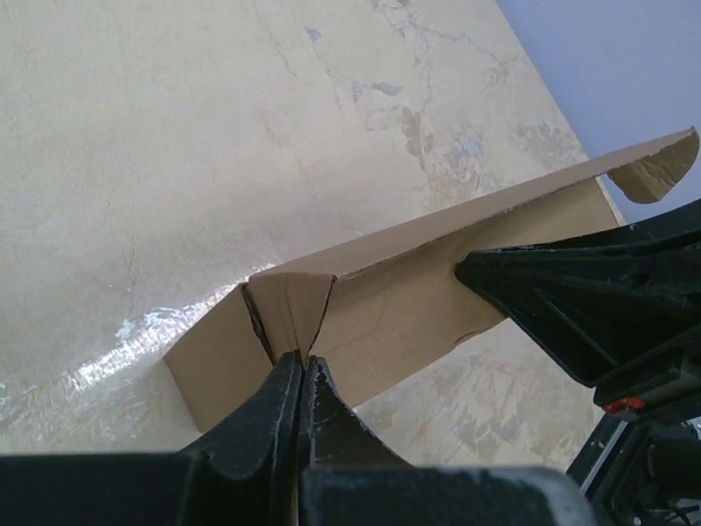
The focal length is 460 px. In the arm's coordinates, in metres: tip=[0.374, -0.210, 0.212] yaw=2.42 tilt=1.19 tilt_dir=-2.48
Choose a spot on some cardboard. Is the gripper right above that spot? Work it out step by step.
Cardboard: at (375, 302)
Where the gripper would land: (230, 388)
Error right in the image ≈ 0.045 m
Error up in the image ≈ 0.033 m
Image right, in the arm's axes = (cos(yaw), sin(yaw)) = (cos(2.42), sin(2.42)) = (-0.751, 0.661)
Image up, in the arm's axes = (-sin(yaw), cos(yaw)) = (-0.661, -0.751)
Move = error right * image right + error up * image up = 0.045 * (-0.751, 0.661) + 0.033 * (-0.661, -0.751) = (-0.056, 0.005) m
New position = tip + move = (0.374, -0.210) + (-0.056, 0.005) = (0.318, -0.205) m
Distance to move = sqrt((-0.056)^2 + 0.005^2) = 0.056 m
Lined up (within 0.02 m)? 0.056 >= 0.02, so no
